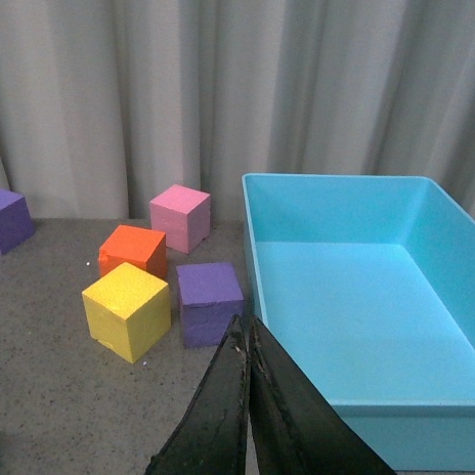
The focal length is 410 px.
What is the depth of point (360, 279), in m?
0.501
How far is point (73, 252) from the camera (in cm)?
54.7
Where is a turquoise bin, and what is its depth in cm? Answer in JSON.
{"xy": [390, 296], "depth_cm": 47.6}
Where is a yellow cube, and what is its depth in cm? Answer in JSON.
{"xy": [126, 303], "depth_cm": 37.2}
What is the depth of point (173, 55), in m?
0.498
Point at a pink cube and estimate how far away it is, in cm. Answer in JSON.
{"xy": [181, 209], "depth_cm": 53.0}
